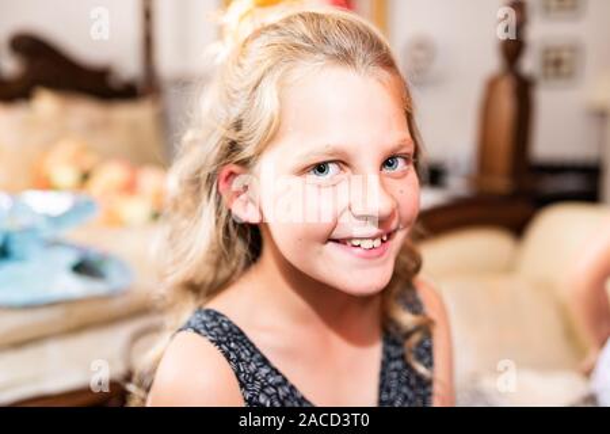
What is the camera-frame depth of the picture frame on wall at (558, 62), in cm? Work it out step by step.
Edge pixels: (539, 62), (582, 62)
True span across the line of sight ≈ 25.0 cm
Span in pixels = 582 − 539 = 43 px
Focal length ≈ 780 px
Depth = focal length × true span ÷ span in pixels = 780 × 25.0 ÷ 43 = 453.5 cm
